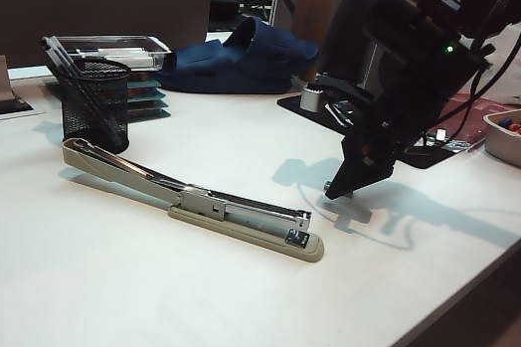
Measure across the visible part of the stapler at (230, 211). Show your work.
Real size ~ 28.8 cm
Opposite edges: (63, 157), (322, 241)
Size in pixels = sqrt((322 - 63)**2 + (241 - 157)**2) = 272 px
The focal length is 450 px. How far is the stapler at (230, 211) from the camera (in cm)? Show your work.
Distance from the camera = focal length * real size / size in pixels = 450 * 28.8 / 272 = 47.6 cm
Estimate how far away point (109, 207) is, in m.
0.470
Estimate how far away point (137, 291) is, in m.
0.372
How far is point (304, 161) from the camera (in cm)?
61.5
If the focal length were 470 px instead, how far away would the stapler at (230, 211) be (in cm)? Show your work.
Distance from the camera = focal length * real size / size in pixels = 470 * 28.8 / 272 = 49.8 cm
